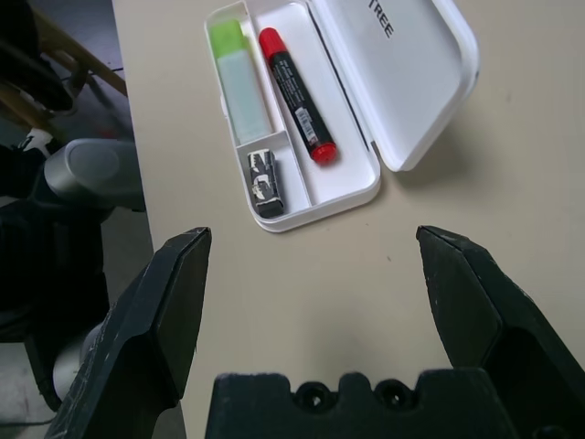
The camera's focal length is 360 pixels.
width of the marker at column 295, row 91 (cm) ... 1.6
